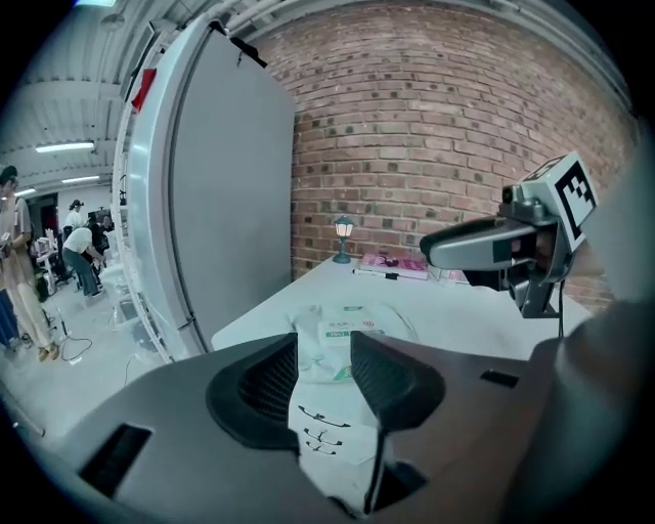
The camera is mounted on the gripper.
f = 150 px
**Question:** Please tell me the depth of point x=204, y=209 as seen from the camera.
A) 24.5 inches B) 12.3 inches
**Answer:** B)

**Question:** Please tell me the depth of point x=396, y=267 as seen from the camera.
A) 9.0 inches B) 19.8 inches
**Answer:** B)

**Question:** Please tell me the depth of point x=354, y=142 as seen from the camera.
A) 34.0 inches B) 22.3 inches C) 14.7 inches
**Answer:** B)

